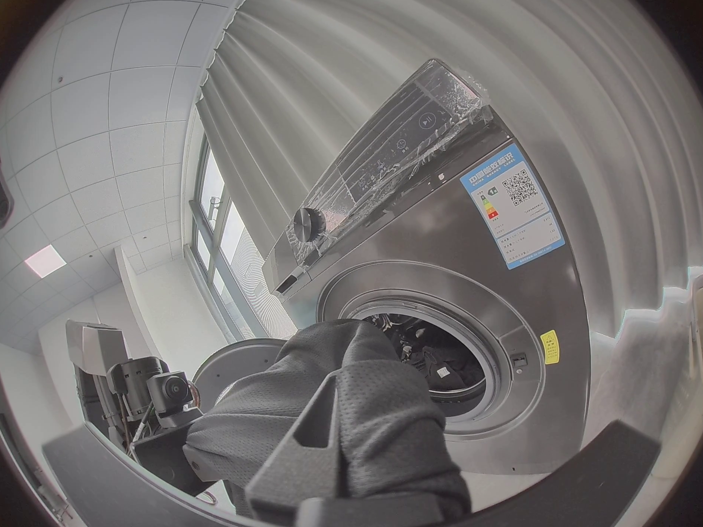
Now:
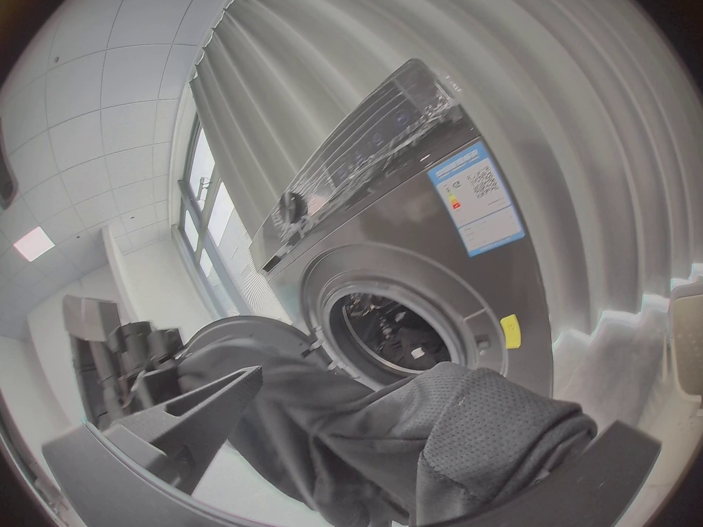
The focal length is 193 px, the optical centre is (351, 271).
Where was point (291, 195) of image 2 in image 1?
[307, 211]
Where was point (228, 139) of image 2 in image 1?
[237, 159]
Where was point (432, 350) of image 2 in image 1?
[458, 368]
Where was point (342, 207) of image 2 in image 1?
[364, 222]
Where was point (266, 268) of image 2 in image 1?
[280, 289]
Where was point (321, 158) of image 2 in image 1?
[339, 169]
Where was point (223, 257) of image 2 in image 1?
[236, 277]
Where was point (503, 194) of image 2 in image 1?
[542, 200]
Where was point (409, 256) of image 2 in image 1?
[440, 273]
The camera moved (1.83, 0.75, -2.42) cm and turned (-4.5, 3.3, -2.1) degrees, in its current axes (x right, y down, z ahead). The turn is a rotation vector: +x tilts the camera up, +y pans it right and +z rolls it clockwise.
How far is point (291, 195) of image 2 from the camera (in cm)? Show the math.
Match in image 1: (307, 211)
Lens distortion: small
With the camera's turn undone = (307, 211) rotated by (4.5, -3.3, 2.1) degrees = (296, 191)
Shift in x = 296 - 291 = 5 px, too small to triangulate
Depth: about 31.1 cm
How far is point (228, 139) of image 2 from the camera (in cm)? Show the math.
Match in image 1: (237, 159)
Lens distortion: too large to triangulate
Depth: about 95.0 cm
